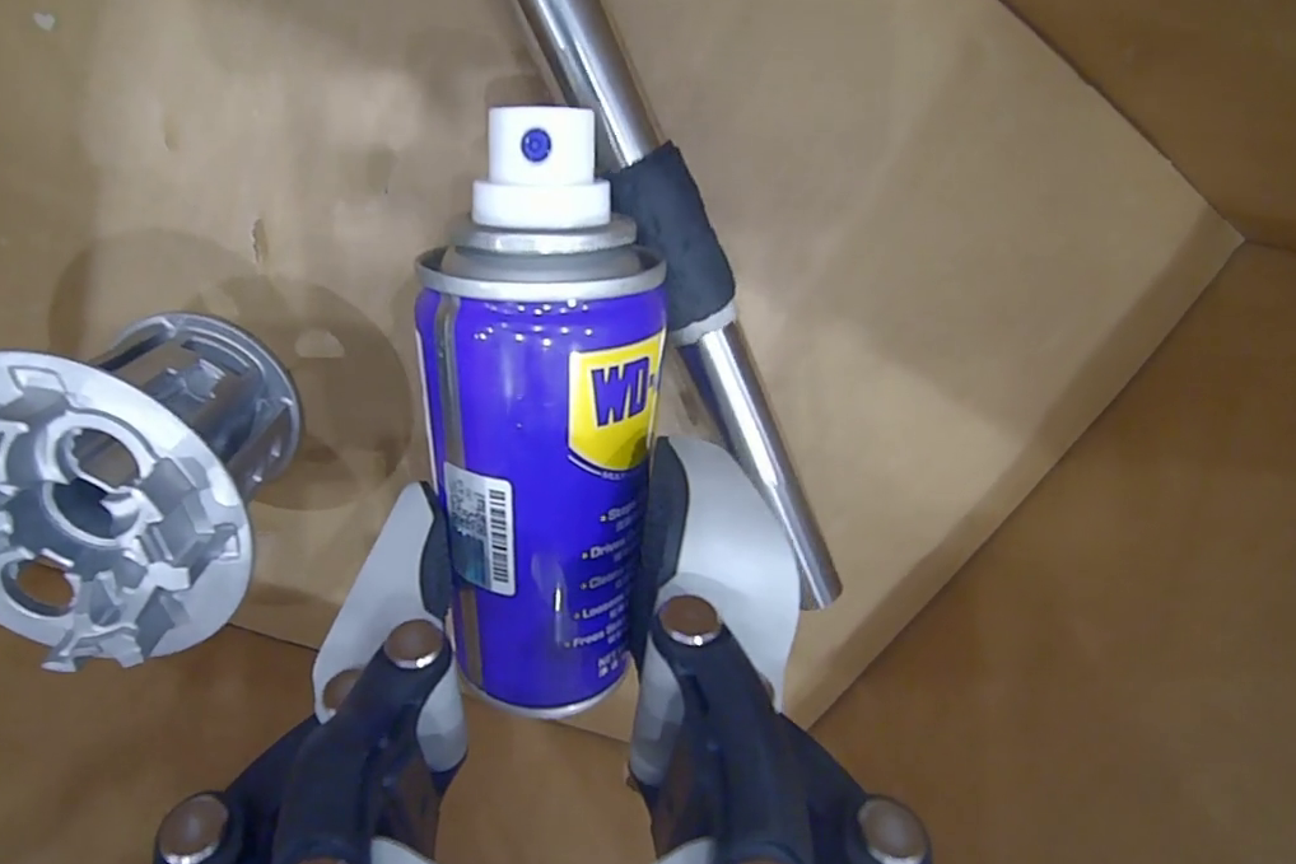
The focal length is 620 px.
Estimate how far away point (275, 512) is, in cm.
15.7
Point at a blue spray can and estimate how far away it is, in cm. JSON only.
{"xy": [528, 386], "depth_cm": 9.6}
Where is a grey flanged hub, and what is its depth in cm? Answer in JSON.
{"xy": [69, 512], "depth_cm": 9.9}
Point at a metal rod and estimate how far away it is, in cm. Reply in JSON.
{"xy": [564, 17], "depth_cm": 10.2}
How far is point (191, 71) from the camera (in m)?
0.111
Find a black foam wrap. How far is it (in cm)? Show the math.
Location: (675, 204)
Edge pixels: (639, 161), (710, 316)
Span in the image = sqrt((710 - 639)^2 + (316 - 161)^2) = 170 px
Real span ≈ 3.3 cm
Distance = focal length * real span / span in the image = 620 * 3.3 / 170 = 12.0 cm
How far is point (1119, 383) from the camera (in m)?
0.162
